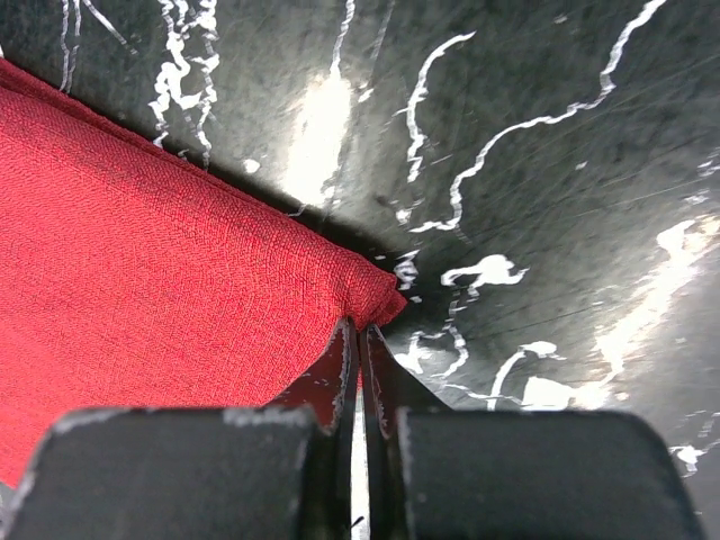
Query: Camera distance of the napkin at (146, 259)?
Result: 15.6 cm
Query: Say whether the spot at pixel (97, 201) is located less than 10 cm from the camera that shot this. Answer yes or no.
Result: no
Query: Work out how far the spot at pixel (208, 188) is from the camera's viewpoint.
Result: 14.1 cm
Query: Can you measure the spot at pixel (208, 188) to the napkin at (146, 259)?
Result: 3.8 cm
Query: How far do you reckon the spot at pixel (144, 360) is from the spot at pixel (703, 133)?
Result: 20.1 cm
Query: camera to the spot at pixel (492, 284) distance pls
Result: 13.4 cm
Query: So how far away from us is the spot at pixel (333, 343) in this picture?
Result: 12.0 cm
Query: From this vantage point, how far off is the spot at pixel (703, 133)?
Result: 10.4 cm
